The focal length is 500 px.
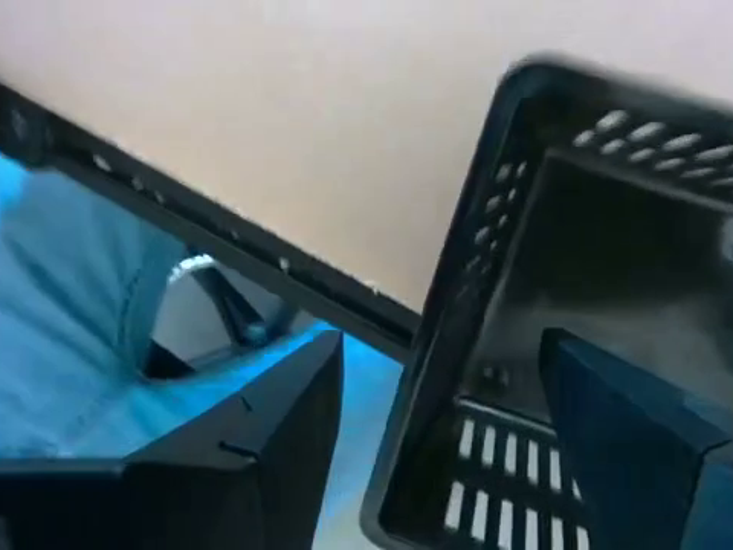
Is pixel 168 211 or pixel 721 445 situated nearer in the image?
pixel 721 445

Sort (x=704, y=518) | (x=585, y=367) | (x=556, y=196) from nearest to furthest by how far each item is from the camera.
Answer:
1. (x=704, y=518)
2. (x=585, y=367)
3. (x=556, y=196)

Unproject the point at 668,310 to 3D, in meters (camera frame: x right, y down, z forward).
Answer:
(0.088, 0.010, 0.139)

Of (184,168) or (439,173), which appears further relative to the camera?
(184,168)

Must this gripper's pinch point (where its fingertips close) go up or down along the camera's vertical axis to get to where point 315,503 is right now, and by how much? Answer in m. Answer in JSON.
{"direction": "down", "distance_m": 0.019}

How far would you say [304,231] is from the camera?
166mm

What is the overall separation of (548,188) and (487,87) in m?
0.033

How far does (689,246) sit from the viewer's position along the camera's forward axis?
0.132 m

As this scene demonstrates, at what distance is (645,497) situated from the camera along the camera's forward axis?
6.9cm

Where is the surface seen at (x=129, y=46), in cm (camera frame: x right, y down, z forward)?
(-7.5, -7.3, 16.6)

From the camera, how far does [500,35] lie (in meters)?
0.132

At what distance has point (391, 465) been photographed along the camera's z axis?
0.109 m

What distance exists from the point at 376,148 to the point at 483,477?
0.100 m

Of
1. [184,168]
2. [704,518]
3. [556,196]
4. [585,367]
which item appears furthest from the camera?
[184,168]

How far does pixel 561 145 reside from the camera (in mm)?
133

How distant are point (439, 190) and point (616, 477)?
0.311ft

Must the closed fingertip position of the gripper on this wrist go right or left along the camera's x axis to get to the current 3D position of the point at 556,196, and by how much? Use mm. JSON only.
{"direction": "right", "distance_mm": 35}

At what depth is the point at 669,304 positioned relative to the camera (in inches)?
5.45

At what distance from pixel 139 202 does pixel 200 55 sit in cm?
5.6

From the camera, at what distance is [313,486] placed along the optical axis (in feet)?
0.269

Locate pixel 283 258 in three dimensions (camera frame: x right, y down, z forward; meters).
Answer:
(-0.028, -0.005, 0.172)

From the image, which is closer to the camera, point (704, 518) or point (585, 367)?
point (704, 518)

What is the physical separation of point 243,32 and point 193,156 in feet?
0.140

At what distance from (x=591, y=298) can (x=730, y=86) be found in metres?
0.066

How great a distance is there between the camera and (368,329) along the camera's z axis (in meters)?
0.170

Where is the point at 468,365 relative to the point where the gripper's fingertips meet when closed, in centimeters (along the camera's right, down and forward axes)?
(1.3, 1.1, 5.3)

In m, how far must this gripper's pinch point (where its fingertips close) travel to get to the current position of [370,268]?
0.062
